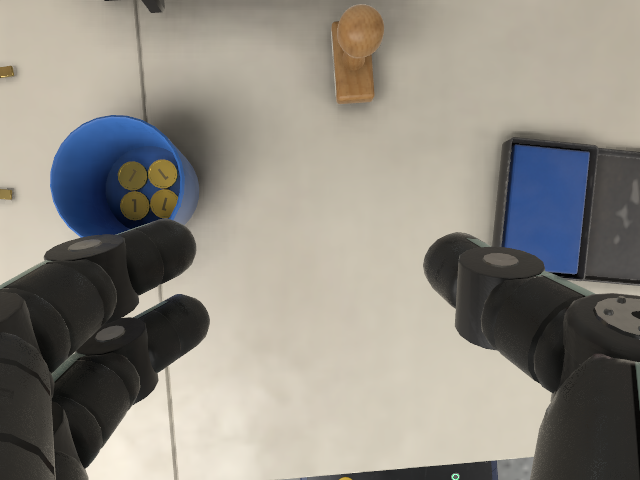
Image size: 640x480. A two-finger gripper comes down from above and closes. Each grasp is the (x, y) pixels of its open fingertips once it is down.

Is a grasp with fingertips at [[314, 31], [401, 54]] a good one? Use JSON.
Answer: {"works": true}

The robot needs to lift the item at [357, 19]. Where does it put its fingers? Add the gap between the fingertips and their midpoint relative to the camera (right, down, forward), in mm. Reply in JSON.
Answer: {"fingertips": [[321, 34], [393, 53]], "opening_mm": 53, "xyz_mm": [27, -139, 291]}

